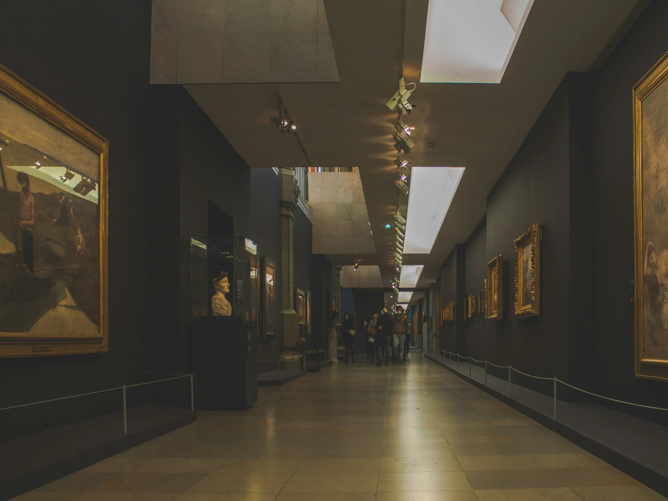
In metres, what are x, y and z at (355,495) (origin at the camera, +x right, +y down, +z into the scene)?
(0.16, 1.85, 4.63)

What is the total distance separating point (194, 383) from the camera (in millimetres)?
9617

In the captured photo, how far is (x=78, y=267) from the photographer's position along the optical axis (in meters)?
7.29

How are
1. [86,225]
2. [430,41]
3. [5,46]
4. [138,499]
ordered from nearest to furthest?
[138,499]
[5,46]
[86,225]
[430,41]

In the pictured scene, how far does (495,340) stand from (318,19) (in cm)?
1021

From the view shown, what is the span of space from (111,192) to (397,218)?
11.7 meters

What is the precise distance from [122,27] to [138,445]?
5.69 meters

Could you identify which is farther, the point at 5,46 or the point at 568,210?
the point at 568,210

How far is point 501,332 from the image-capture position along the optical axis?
15267 millimetres

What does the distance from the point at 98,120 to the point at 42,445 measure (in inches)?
163

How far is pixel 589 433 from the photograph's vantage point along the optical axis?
20.4 feet

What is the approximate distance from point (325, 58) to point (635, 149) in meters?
4.75

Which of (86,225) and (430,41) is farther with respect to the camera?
(430,41)

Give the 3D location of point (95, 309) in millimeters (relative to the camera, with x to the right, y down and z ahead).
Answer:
(-2934, 723, 7609)

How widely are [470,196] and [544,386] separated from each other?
790cm

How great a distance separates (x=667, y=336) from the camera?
5.99 metres

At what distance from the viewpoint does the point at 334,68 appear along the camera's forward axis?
9.35 metres

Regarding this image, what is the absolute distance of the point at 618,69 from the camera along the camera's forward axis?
776cm

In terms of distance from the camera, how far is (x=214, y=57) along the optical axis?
962 centimetres

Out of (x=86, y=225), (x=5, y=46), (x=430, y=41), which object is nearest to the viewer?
(x=5, y=46)

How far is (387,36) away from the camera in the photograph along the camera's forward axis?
8171 mm

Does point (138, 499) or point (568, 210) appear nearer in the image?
point (138, 499)

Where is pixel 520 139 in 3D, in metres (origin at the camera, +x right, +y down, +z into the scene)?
(3.71, -2.22, 12.10)
